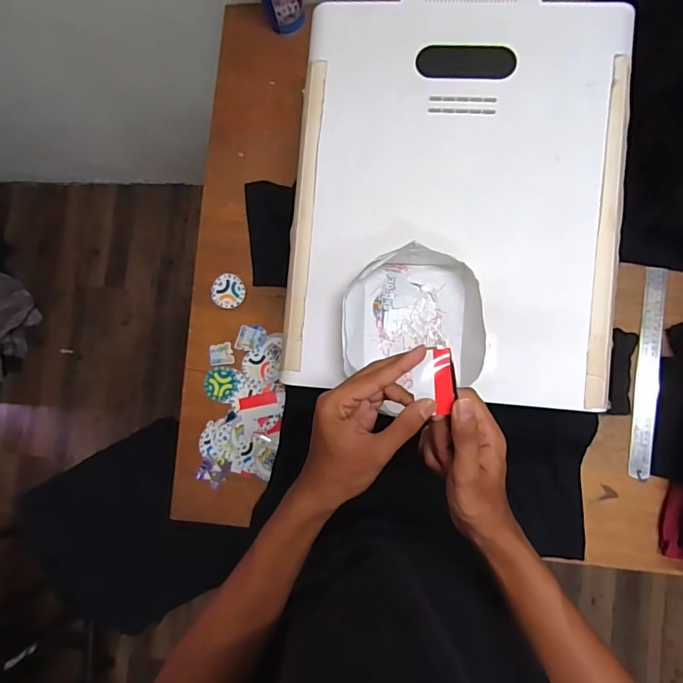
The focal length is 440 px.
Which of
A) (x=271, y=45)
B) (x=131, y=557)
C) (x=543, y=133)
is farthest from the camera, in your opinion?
(x=131, y=557)

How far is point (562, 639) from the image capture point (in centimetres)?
34.6

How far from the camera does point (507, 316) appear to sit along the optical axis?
533 millimetres

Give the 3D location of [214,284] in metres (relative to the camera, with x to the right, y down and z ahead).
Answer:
(-0.212, -0.094, 0.754)

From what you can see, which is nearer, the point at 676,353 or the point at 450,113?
the point at 450,113

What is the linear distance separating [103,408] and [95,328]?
0.978 feet

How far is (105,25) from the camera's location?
5.008 ft

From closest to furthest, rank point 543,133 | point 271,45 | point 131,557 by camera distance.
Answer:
point 543,133 → point 271,45 → point 131,557

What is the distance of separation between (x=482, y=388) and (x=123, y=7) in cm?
172.9

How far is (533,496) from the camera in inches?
25.25

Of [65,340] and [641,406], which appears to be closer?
[641,406]

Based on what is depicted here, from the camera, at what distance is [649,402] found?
0.651 m

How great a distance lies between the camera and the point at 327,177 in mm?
583

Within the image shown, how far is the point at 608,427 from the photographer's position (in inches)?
26.00

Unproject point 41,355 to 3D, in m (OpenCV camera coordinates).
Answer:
(-1.117, 0.060, 1.673)

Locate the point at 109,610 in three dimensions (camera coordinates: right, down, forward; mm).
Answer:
(-760, 884, 1408)

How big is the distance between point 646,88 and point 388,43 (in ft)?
1.154

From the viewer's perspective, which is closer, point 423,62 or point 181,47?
point 423,62

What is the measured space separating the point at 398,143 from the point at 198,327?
16.75 inches

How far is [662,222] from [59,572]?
1.756m

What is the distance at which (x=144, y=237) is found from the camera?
1.710 m

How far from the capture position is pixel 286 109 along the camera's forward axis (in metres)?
0.806

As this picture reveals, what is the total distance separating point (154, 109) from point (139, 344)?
842 mm
